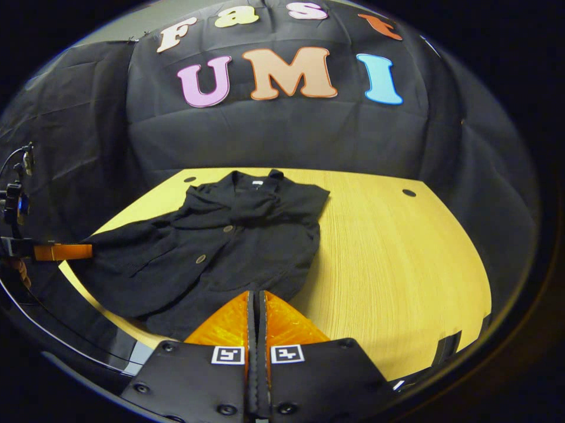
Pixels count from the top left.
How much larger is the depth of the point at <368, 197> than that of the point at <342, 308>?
33.3 centimeters
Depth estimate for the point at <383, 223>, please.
46.2 centimeters
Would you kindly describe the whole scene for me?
A black garment with buttons lies on a yellow wood-grain table, seen through a wide, rounded lens. A gripper with orange fingertips and black-and-white square markers is in the foreground, and another orange-tipped device shows at the left. Behind the table, colourful letters spelling "Fast UMI" are fixed to a black cloth backdrop.
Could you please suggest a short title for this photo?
Gripper facing a dark garment
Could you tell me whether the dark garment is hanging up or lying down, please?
The garment is lying down on the table.
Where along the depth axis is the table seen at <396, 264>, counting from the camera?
33.5 centimeters
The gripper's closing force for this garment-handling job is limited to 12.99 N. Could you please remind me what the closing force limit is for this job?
The closing force limit is 12.99 N.
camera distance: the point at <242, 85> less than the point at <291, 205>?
no
